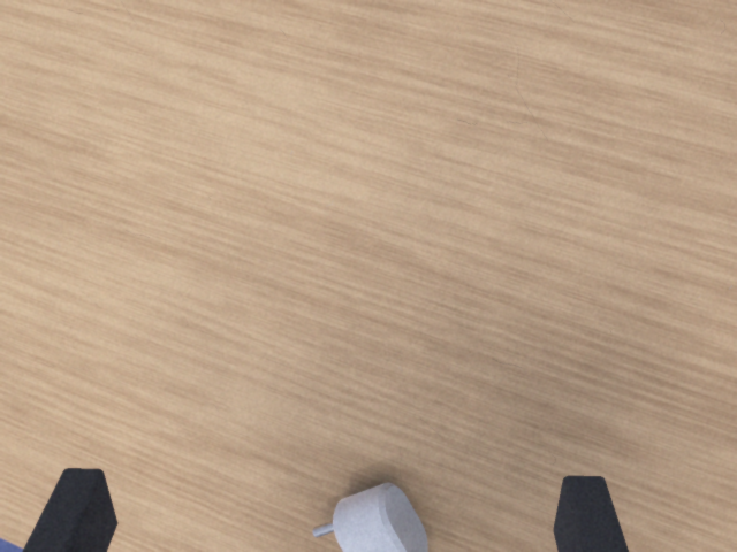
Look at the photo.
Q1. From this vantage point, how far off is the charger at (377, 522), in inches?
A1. 11.0 inches

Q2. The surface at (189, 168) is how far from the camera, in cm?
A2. 28.7 centimetres

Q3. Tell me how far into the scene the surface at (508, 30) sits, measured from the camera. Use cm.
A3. 23.7 centimetres

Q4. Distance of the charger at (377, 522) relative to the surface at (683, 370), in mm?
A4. 126 millimetres

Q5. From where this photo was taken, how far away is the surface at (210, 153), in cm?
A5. 28.3 centimetres

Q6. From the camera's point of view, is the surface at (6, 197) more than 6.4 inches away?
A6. Yep

